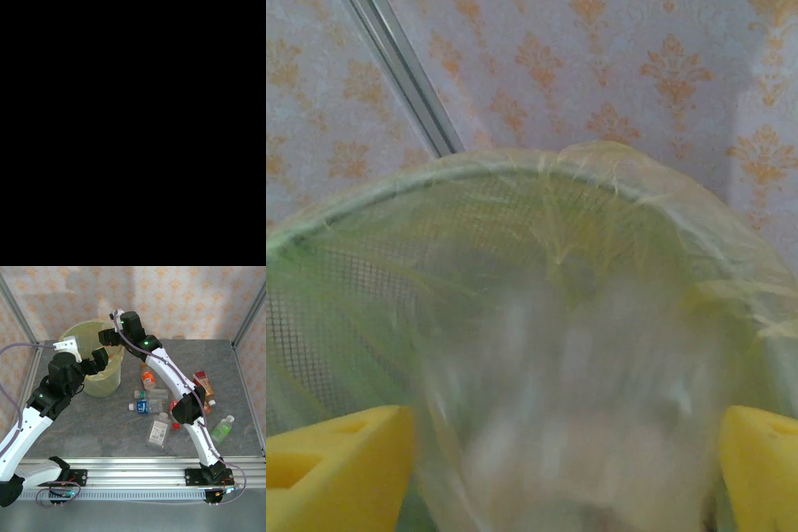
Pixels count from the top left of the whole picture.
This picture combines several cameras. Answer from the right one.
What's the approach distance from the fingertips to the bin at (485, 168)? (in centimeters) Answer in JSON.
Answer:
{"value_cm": 13.6}
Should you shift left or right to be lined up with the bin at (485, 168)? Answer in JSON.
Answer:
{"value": "left"}
